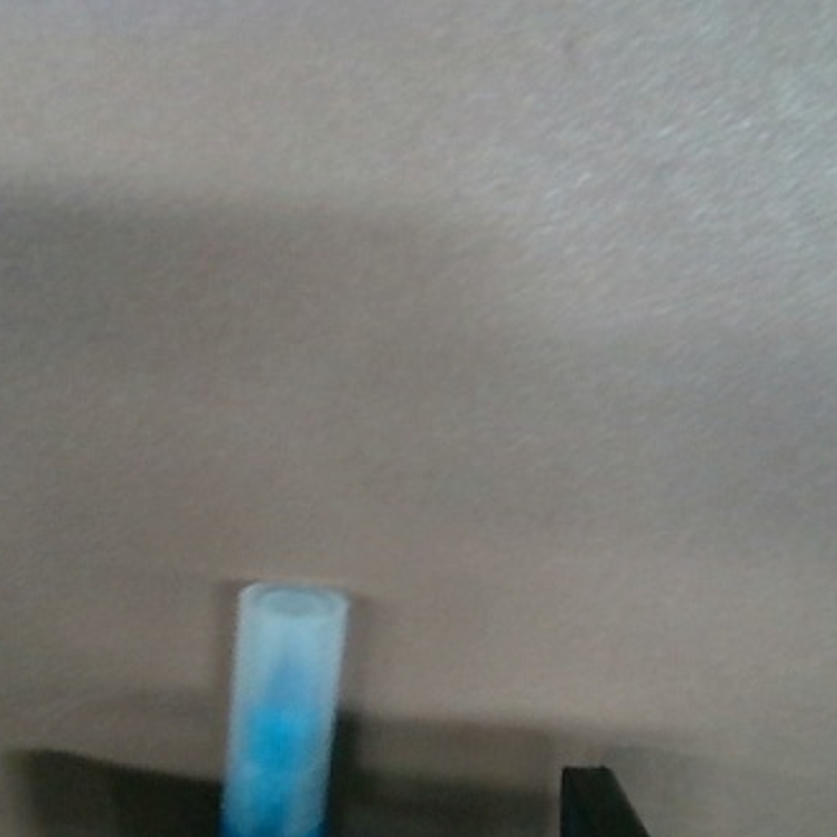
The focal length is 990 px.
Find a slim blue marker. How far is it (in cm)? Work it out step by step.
Location: (276, 835)
Edge pixels: (222, 807), (324, 817)
Span in the image = sqrt((324 - 222)**2 + (817 - 807)**2) = 102 px
Real span ~ 1.5 cm
Depth = focal length * real span / span in the image = 990 * 1.5 / 102 = 14.6 cm
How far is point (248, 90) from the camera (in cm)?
13.0
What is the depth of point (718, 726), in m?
0.15
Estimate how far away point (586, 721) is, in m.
0.15
